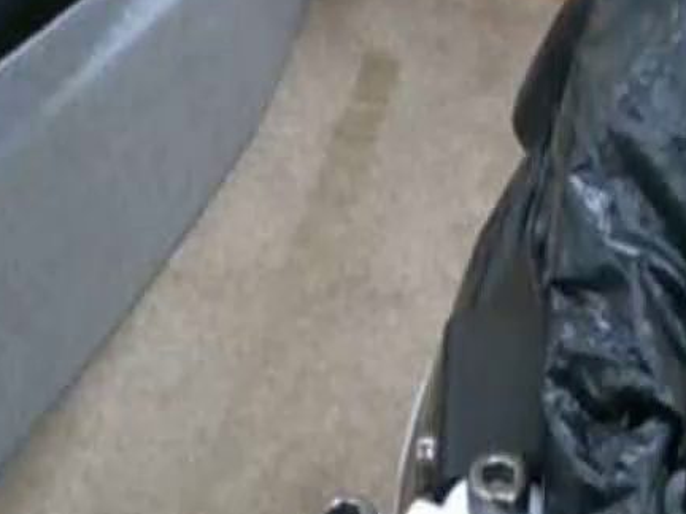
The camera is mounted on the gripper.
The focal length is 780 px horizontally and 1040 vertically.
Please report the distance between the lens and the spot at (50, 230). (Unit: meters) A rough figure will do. 0.56
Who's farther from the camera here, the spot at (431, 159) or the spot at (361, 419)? spot at (431, 159)
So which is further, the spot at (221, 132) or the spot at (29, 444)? spot at (221, 132)
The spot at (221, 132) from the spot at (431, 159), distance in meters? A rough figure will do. 0.21
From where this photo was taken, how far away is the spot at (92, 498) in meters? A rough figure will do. 0.57
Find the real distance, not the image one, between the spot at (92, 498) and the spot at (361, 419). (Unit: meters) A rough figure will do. 0.19
